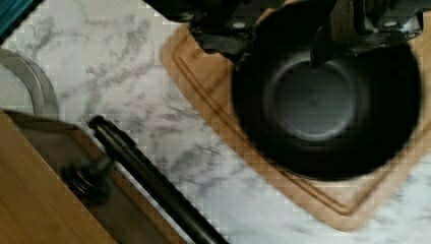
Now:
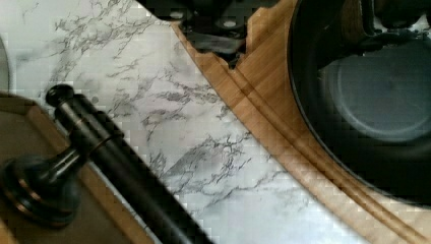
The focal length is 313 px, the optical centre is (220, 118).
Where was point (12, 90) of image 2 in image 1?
[60, 118]
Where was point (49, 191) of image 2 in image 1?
[95, 181]
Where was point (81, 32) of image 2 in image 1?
[105, 74]
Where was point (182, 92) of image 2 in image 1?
[176, 113]
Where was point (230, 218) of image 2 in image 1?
[212, 199]
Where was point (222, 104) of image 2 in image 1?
[203, 120]
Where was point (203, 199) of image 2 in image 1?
[195, 187]
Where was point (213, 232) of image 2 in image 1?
[204, 208]
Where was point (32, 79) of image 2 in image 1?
[72, 110]
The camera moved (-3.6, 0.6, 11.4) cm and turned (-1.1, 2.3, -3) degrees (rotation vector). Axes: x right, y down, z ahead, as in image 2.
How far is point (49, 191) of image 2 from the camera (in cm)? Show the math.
Match in image 1: (95, 181)
Lens distortion: small
Without the rotation = (95, 181) rotated by (1.1, -2.3, 3) degrees = (78, 169)
Disparity in x = 78 - 49 = 29 px
Pixels from centre = 78 - 220 = -142 px
Depth = (focal length * move right - pixels from centre * move ahead) / disparity = (313 * (-3.6) - (-142) * 11.4) / 29 = (-1126.8 - (-1618.8)) / 29 = 492 / 29 = 17.0 cm
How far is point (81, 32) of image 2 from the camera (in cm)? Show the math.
Match in image 1: (105, 74)
Lens distortion: small
Without the rotation = (105, 74) rotated by (1.1, -2.3, 3) degrees = (93, 61)
Disparity in y = 61 - 32 = 29 px
Pixels from centre = 61 - 118 = -57 px
Depth = (focal length * move down - pixels from centre * move ahead) / disparity = (313 * 0.6 - (-57) * 11.4) / 29 = (187.8 - (-649.8)) / 29 = 837.6 / 29 = 28.9 cm
